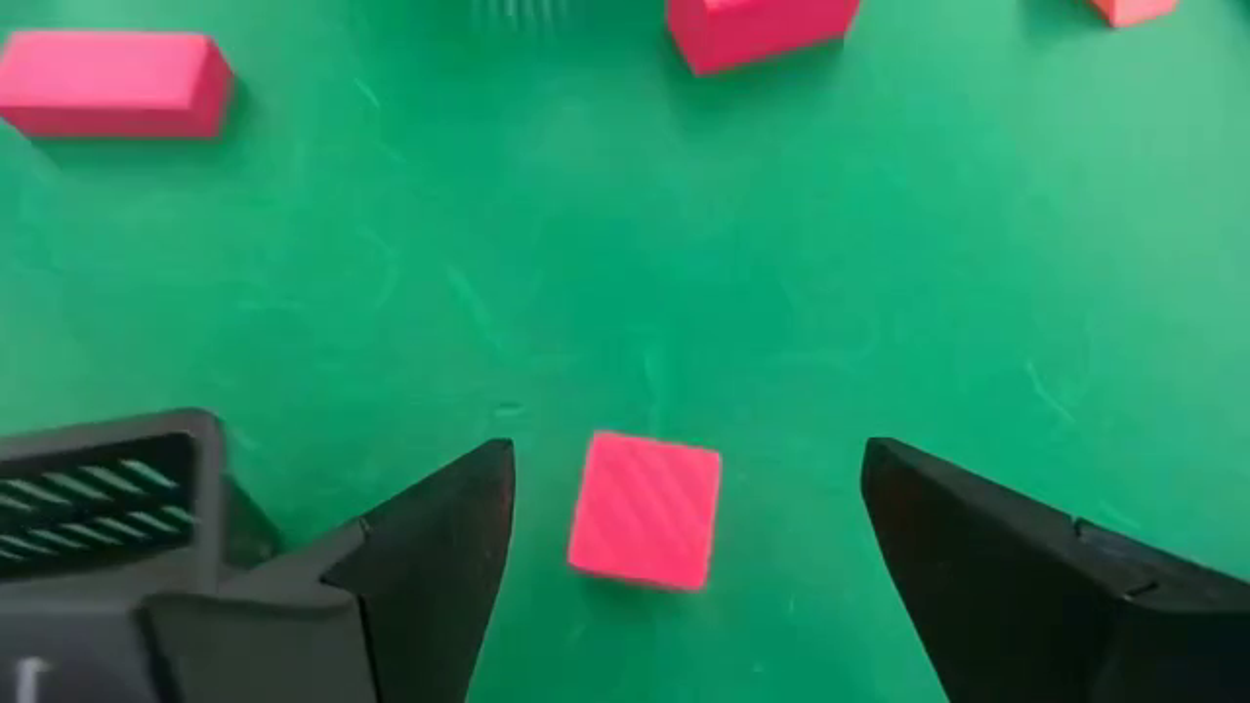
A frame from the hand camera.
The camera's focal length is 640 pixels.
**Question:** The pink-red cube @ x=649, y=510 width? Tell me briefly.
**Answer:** Around 2.7 cm, I'd say.

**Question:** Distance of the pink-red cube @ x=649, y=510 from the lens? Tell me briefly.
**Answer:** The pink-red cube @ x=649, y=510 sits about 12.6 cm away.

